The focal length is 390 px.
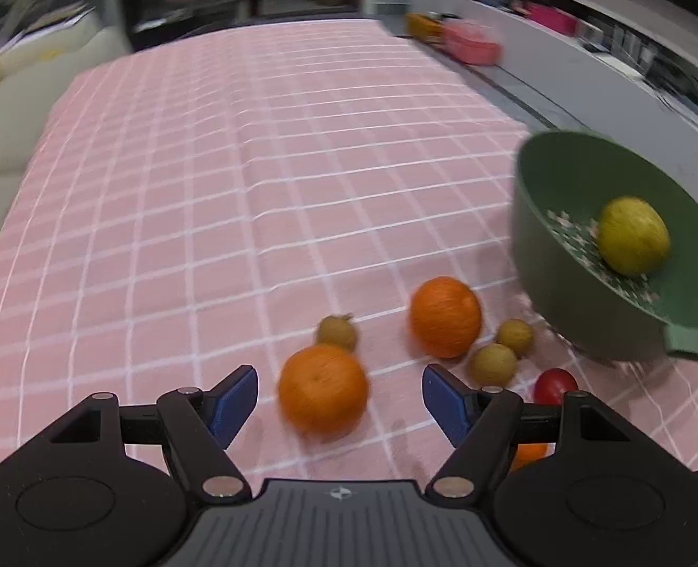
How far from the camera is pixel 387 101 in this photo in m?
0.457

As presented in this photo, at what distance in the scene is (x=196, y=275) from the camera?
0.886ft

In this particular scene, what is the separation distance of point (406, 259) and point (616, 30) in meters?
1.747

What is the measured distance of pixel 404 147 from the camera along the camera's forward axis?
385mm

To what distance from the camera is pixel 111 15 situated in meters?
1.721

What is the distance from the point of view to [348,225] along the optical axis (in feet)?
1.005

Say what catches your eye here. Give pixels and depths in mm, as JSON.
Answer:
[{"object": "orange", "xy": [323, 391], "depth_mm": 186}]

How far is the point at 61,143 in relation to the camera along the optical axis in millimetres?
412

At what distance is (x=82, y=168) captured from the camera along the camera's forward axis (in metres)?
0.367

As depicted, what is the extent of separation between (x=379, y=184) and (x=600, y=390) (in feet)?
0.816

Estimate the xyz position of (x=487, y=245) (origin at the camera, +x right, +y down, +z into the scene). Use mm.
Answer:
(110, -30, 297)

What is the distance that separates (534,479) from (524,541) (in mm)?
15

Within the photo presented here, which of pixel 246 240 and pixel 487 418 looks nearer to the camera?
pixel 487 418

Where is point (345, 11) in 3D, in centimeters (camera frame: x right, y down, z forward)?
(-1.7, -202.5, 240.9)

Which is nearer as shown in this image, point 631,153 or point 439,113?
point 631,153

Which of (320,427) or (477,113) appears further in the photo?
(477,113)

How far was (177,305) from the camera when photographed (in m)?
0.252
